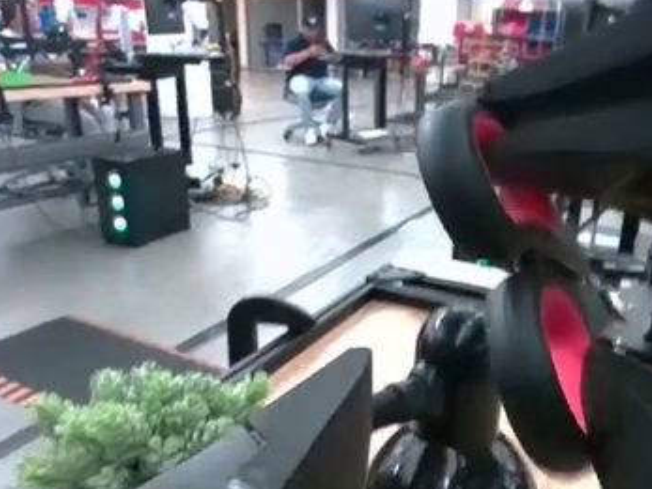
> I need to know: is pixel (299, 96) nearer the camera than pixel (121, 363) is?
No
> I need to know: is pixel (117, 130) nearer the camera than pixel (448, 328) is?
No
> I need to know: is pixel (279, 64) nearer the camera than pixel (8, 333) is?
No
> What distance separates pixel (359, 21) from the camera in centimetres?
556
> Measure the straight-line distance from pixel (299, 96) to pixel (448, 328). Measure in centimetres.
573
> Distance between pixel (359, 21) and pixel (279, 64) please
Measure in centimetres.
85
